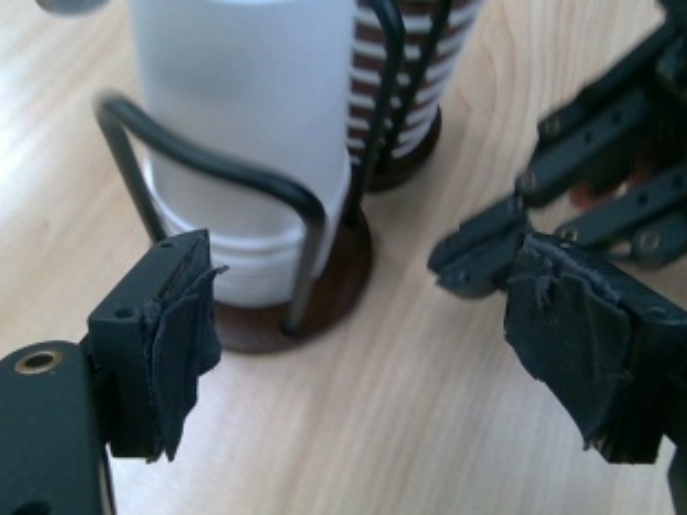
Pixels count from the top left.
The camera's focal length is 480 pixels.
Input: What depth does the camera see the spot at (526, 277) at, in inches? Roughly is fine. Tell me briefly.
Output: I'd say 4 in.
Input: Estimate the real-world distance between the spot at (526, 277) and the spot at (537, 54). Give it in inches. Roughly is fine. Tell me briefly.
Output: Close to 12 in.
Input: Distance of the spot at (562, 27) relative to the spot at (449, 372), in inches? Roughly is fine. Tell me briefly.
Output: Somewhere around 11 in.
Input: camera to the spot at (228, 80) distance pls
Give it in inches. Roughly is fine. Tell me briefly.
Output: Maybe 4 in.
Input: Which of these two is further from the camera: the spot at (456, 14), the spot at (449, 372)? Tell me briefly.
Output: The spot at (449, 372) is further.
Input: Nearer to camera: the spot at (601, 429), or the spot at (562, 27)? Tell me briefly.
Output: The spot at (601, 429) sits closer.
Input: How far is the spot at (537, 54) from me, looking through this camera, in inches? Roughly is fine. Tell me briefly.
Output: 13 in, roughly.
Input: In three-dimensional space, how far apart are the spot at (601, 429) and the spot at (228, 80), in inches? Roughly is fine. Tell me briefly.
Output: Best guess: 4 in.
